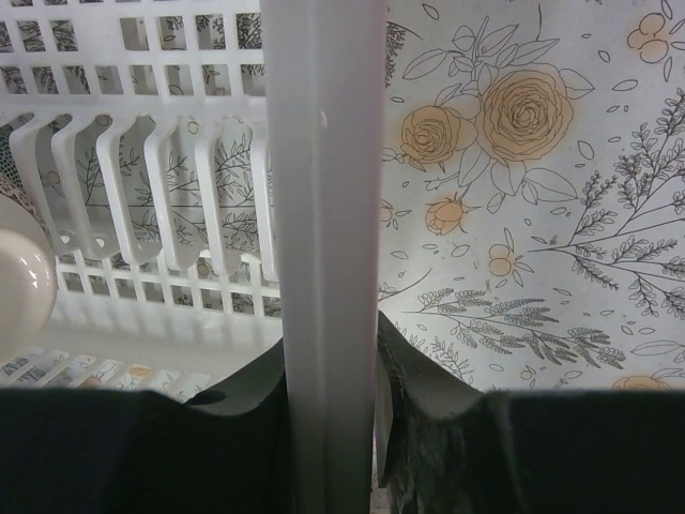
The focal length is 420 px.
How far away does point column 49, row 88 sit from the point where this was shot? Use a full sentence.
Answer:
The scene depth at point column 49, row 88 is 22.6 cm.
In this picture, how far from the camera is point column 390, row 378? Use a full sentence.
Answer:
The scene depth at point column 390, row 378 is 9.4 cm.
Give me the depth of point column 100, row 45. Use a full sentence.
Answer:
Point column 100, row 45 appears at a camera distance of 20.9 cm.
